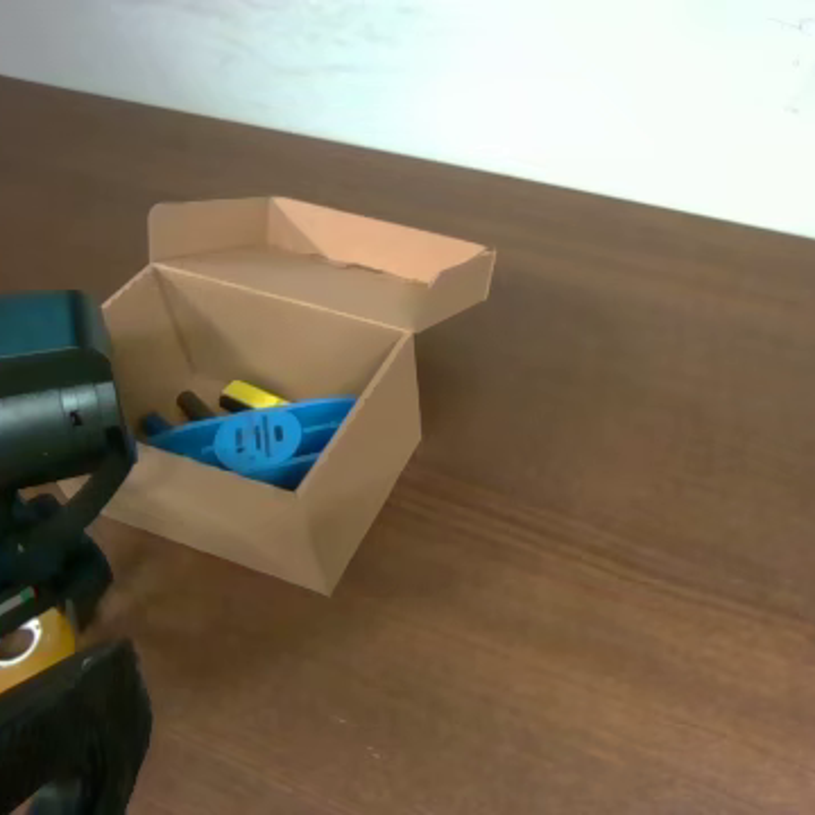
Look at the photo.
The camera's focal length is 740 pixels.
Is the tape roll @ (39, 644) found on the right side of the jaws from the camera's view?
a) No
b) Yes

a) No

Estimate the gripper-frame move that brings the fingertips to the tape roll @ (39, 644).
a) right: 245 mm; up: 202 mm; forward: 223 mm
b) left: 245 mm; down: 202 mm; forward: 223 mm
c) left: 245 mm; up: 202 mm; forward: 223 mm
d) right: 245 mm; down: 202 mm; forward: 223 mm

b) left: 245 mm; down: 202 mm; forward: 223 mm

